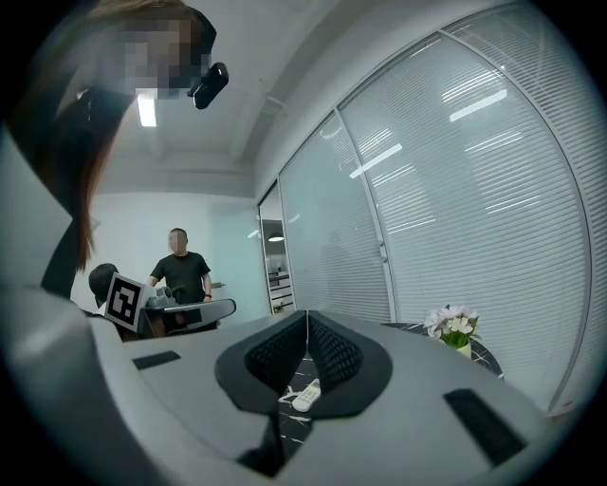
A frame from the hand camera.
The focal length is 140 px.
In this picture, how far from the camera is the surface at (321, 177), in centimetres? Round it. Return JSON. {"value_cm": 119}
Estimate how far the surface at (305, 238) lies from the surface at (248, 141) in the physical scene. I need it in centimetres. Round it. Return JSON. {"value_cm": 234}
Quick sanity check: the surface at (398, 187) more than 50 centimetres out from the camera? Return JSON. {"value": true}
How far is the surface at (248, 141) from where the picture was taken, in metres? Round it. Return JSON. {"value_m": 2.29}
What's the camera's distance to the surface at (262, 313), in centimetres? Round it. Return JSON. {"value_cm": 218}
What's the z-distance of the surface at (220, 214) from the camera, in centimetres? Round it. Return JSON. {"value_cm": 220}
